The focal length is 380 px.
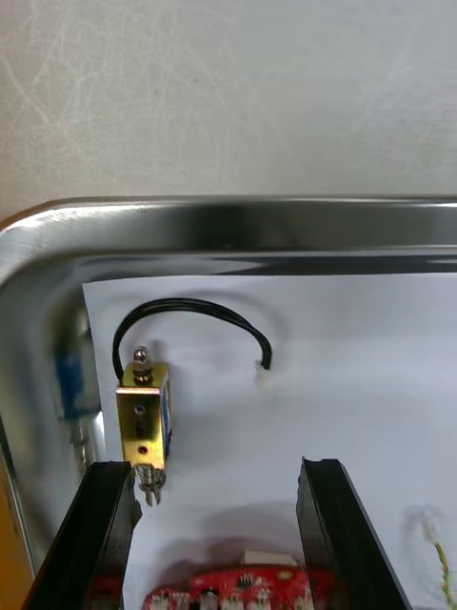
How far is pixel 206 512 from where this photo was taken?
0.14 metres

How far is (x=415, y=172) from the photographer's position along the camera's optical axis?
0.11 metres

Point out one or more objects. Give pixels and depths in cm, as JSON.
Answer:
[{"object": "metal tray", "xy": [239, 224], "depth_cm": 8.0}]

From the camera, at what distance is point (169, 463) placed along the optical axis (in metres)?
0.13

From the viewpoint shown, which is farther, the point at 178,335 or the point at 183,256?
the point at 178,335

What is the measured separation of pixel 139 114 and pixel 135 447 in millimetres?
96

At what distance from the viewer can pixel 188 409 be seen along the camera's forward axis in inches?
4.98

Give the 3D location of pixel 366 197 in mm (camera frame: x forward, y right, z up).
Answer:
(81, 32, 21)

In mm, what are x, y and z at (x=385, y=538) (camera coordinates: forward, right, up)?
(153, 69, -100)

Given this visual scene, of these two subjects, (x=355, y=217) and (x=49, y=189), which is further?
(x=49, y=189)

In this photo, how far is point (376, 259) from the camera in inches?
4.44

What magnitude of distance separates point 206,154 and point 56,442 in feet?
0.32

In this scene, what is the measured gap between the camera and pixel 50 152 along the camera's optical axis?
10.0 cm

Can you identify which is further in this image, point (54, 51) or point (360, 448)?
point (360, 448)

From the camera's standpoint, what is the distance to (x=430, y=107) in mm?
104

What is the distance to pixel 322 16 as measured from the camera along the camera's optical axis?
3.75 inches

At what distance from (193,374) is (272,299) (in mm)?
35

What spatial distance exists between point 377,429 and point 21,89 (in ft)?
0.51
